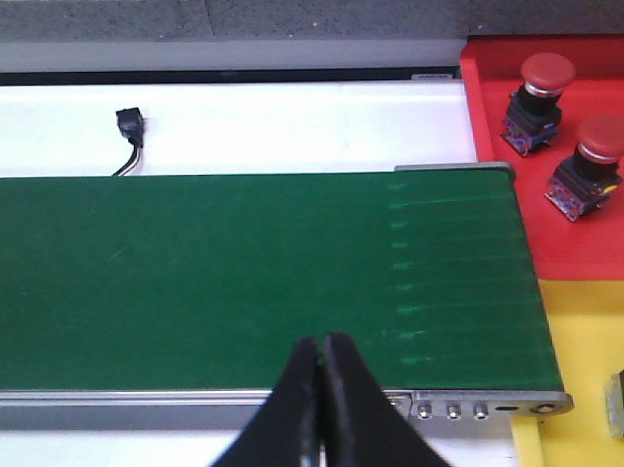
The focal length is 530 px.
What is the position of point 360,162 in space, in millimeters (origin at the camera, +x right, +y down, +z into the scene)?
(41, -61, 456)

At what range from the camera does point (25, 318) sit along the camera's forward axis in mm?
312

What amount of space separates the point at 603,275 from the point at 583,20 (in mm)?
221

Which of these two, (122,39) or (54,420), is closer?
(54,420)

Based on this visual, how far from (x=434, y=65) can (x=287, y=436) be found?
486 mm

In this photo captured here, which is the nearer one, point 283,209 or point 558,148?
point 283,209

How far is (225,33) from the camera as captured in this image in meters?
0.468

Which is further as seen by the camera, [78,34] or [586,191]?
[78,34]

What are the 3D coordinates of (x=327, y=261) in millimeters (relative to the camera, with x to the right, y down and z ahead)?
(10, 17, 322)

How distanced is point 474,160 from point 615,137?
11.7 centimetres

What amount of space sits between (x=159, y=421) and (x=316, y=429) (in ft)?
0.878

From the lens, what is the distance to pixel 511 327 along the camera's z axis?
29.1cm

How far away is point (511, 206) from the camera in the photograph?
1.102 feet

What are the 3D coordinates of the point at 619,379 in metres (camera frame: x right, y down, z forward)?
(0.178, 0.085, 0.312)

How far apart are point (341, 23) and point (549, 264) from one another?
25.7 centimetres

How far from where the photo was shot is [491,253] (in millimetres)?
318

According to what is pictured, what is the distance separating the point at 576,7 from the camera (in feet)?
1.393

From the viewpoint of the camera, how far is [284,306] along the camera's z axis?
306 mm

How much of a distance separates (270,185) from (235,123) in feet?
0.517

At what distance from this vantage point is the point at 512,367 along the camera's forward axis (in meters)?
0.278

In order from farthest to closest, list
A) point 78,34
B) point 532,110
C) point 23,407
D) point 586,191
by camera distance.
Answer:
point 78,34, point 532,110, point 586,191, point 23,407

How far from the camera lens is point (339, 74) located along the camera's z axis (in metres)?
0.518

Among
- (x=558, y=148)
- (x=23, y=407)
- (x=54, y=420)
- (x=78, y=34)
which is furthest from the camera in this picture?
(x=78, y=34)
